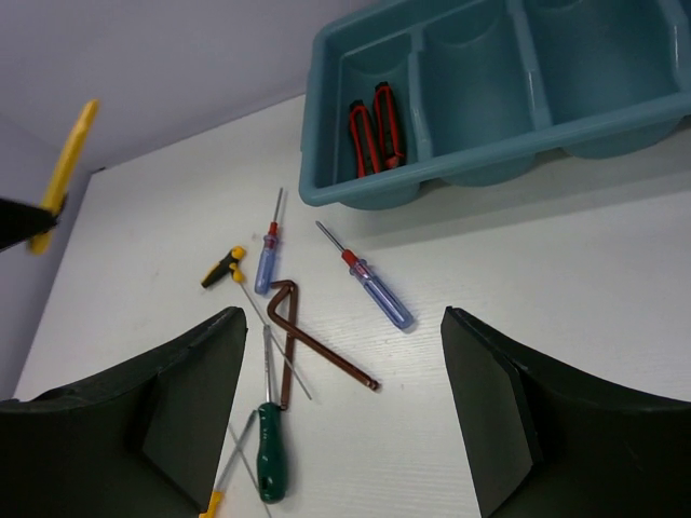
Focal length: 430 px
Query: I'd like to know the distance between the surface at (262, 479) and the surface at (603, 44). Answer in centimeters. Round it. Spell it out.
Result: fifty-eight centimetres
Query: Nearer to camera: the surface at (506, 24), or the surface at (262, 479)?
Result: the surface at (262, 479)
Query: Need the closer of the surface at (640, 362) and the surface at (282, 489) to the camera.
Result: the surface at (640, 362)
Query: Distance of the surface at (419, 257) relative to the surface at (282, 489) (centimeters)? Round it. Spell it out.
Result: twenty-eight centimetres
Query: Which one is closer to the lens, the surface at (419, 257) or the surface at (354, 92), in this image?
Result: the surface at (419, 257)
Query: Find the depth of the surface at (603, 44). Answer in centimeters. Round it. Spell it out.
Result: forty-six centimetres
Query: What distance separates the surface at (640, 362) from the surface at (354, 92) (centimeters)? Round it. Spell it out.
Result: forty-seven centimetres
